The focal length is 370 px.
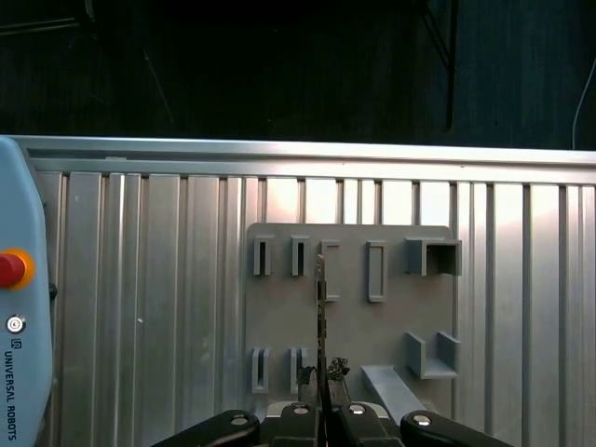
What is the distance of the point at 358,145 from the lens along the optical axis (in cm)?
37.8

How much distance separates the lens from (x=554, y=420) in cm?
37.8

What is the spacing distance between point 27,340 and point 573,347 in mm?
532

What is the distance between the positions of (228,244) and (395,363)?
0.205m

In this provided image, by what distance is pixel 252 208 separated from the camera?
1.223 ft

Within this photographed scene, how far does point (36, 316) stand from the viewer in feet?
1.079

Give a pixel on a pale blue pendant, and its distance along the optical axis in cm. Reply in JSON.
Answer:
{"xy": [18, 308], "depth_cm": 32.7}

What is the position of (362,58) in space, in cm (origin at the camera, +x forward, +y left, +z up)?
(118.6, -21.3, 55.0)

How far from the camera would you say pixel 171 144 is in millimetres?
371

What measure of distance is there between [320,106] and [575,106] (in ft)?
2.858

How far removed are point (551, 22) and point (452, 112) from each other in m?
0.495

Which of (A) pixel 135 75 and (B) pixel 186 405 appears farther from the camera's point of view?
(A) pixel 135 75

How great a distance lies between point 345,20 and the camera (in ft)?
3.908

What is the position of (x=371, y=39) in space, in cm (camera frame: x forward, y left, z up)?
(119.1, -24.2, 61.4)

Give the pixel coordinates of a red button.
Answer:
(8, 269)

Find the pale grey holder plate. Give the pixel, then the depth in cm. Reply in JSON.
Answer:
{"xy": [391, 316], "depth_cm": 36.9}

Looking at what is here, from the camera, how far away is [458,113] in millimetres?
1199

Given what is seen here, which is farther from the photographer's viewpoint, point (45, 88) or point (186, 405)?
point (45, 88)

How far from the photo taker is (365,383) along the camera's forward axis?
36.5 cm

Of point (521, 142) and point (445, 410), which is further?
point (521, 142)
